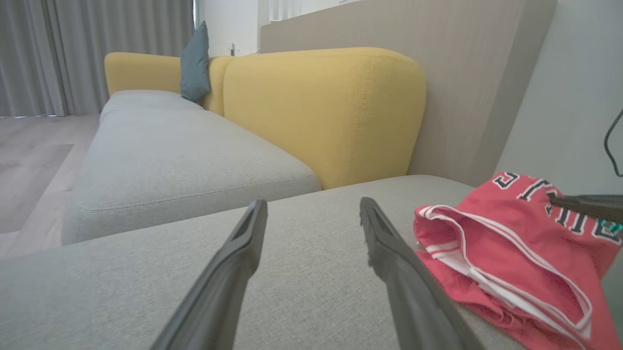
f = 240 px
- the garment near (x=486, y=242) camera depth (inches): 10
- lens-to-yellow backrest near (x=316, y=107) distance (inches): 28
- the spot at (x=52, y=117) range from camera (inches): 92
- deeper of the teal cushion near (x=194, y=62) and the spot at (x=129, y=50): spot at (x=129, y=50)
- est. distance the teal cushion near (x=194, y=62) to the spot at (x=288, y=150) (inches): 47
